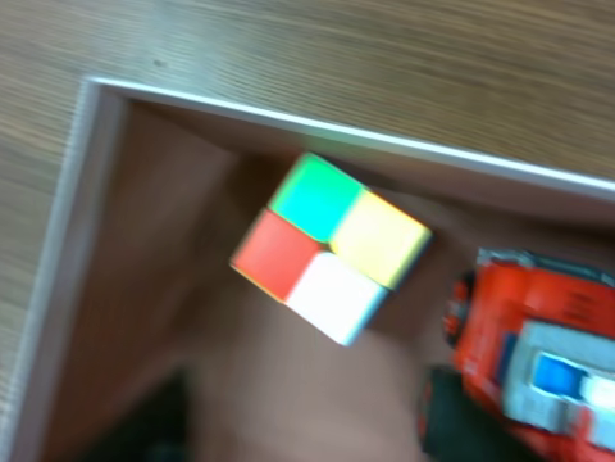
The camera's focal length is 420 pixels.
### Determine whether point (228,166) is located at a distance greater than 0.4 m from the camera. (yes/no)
no

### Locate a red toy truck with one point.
(555,353)

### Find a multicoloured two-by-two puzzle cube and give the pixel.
(331,247)

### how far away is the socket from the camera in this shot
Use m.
socket not found

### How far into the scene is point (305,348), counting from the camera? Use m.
0.199

